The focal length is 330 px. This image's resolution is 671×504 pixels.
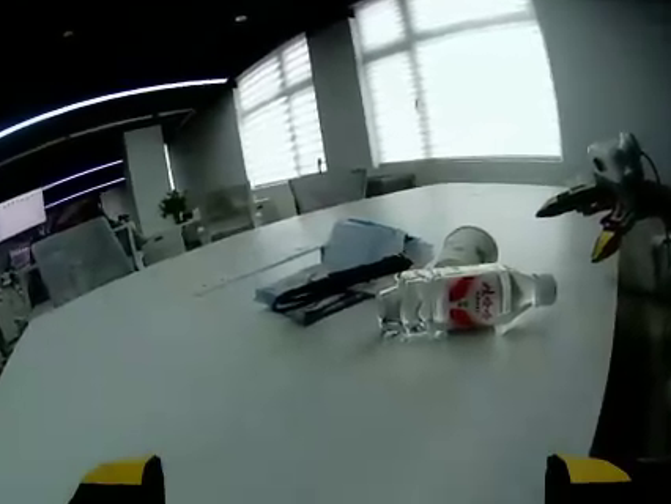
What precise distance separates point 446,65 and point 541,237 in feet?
8.479

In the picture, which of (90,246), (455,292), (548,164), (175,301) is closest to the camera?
(455,292)

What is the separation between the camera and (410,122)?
3003 mm

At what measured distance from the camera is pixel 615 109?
1387 mm

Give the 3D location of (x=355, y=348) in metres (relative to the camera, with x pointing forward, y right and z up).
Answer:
(0.291, 0.017, -0.087)

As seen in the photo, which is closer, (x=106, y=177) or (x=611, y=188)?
(x=611, y=188)

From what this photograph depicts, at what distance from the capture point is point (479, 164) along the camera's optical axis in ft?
8.212

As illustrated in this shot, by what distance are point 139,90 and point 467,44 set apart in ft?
14.185

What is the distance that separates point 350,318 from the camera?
0.351 meters

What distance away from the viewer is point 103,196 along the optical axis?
579.1 centimetres

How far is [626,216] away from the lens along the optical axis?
0.336 m

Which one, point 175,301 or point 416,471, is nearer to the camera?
point 416,471

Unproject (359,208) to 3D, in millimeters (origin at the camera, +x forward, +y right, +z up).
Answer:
(1191, 86, 157)

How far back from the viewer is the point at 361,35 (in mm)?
3091

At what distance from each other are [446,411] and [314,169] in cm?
434.2

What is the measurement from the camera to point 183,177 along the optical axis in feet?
22.034

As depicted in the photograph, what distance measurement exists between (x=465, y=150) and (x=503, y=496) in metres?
2.882

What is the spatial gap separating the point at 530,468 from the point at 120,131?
7.190 metres

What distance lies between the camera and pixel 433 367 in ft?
0.794

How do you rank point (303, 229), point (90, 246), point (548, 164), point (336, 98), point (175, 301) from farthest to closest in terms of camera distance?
point (336, 98), point (548, 164), point (90, 246), point (303, 229), point (175, 301)

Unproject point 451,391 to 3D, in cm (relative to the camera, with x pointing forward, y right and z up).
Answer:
(21.0, 8.1, -9.7)

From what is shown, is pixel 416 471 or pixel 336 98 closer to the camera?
pixel 416 471

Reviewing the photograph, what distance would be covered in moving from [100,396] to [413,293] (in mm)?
347
